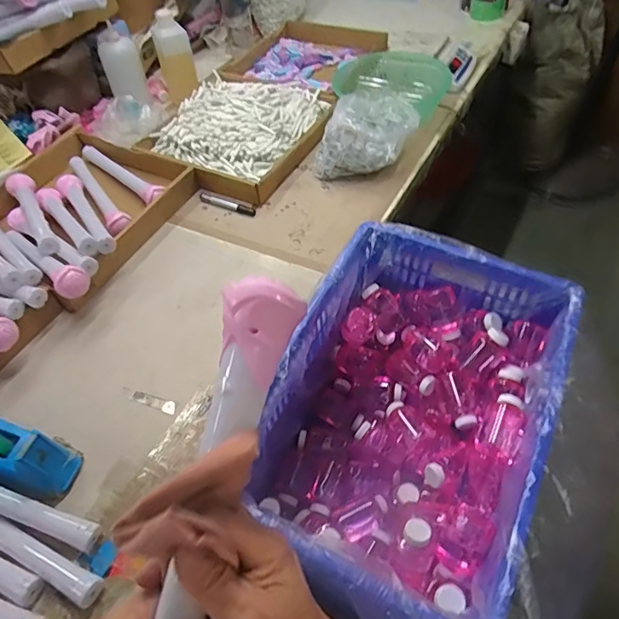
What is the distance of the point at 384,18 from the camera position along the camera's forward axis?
66.67 inches

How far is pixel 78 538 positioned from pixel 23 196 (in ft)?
2.46

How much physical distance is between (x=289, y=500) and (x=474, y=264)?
0.48 meters

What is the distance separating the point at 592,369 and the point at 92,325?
1.57 metres

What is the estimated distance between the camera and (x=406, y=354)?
842 mm

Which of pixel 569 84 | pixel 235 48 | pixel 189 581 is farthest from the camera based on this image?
pixel 569 84

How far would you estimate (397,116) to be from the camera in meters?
1.02

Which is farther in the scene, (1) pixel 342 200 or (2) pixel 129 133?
(2) pixel 129 133

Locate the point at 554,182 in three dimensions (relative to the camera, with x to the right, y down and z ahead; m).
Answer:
(1.058, -0.547, 2.071)

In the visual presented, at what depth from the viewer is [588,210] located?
194.6 cm

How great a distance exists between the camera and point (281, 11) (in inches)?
62.80

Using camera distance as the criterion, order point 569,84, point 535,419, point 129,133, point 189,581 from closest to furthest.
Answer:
point 189,581 < point 535,419 < point 129,133 < point 569,84

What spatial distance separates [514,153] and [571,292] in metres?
1.61

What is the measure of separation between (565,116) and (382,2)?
913mm

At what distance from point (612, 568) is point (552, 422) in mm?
984

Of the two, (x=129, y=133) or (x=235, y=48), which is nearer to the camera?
(x=129, y=133)

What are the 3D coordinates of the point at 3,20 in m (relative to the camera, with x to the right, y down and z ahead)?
(-0.757, -0.717, 1.189)

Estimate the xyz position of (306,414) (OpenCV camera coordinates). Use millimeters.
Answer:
(-5, 185, 845)

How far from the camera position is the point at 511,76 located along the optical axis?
1.92 m

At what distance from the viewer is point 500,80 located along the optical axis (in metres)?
1.92

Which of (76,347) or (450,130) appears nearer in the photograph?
(76,347)

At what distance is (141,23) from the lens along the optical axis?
1476mm

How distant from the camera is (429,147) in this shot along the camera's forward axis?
1117mm
